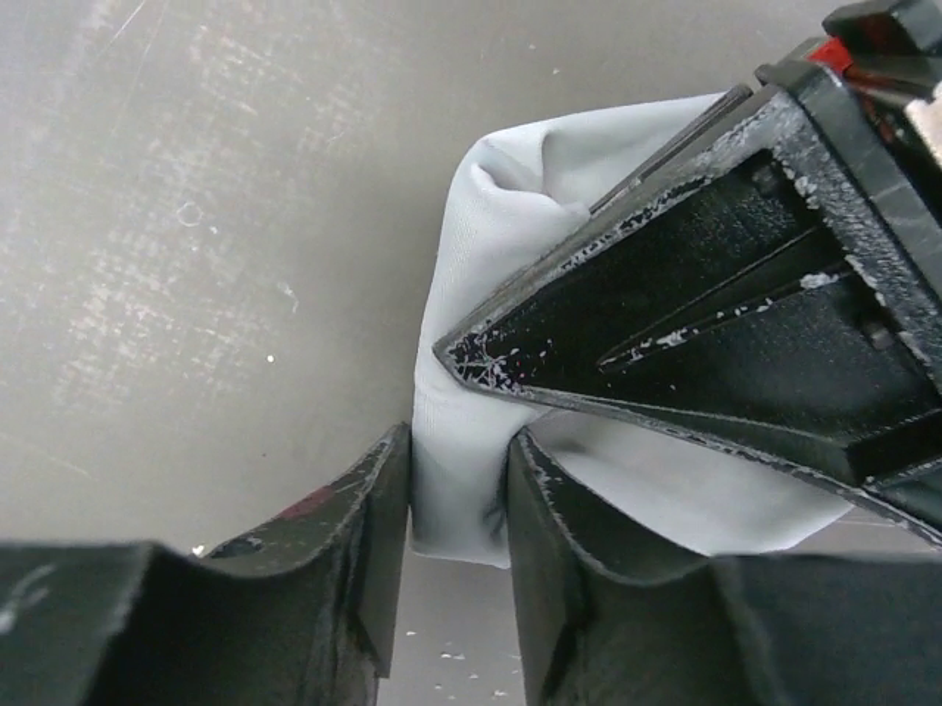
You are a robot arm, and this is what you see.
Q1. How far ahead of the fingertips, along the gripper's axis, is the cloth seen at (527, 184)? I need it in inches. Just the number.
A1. 1.2

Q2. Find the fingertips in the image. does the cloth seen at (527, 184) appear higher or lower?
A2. higher

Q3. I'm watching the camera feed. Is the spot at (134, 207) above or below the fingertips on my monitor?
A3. above

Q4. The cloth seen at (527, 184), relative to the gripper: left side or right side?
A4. right

